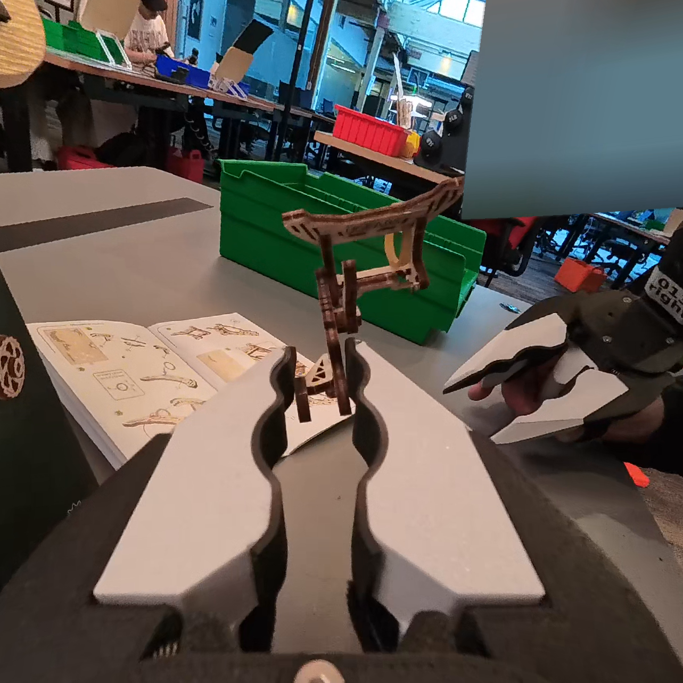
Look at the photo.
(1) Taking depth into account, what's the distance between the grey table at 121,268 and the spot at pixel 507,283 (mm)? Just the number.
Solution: 4115
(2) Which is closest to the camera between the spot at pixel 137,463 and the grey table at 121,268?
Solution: spot at pixel 137,463
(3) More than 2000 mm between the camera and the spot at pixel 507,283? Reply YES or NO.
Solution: YES.
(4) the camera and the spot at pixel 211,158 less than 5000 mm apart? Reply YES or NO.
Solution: YES.
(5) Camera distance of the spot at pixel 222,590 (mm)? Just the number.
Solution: 61
